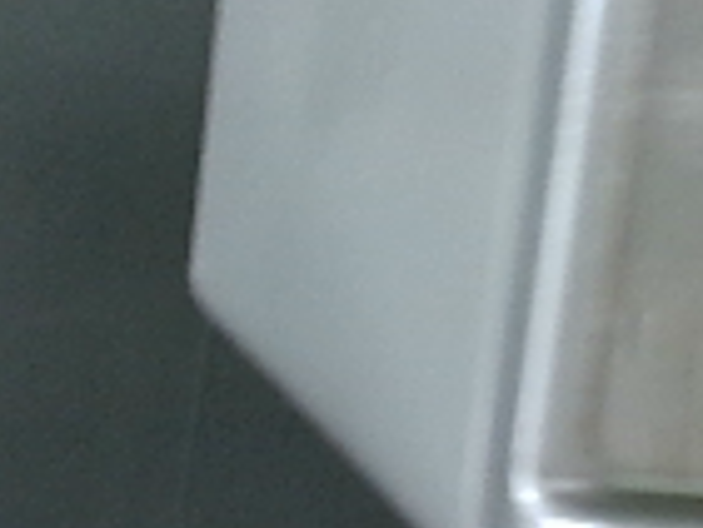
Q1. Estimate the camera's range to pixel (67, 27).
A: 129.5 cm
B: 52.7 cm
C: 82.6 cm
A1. B

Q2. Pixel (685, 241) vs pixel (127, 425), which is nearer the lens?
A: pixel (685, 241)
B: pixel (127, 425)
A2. A

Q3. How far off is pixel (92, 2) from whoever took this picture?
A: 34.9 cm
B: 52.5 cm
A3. B

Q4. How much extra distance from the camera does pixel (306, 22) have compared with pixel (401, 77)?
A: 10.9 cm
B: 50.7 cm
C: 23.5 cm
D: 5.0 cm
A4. D

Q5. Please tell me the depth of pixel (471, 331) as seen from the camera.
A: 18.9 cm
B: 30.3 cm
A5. A

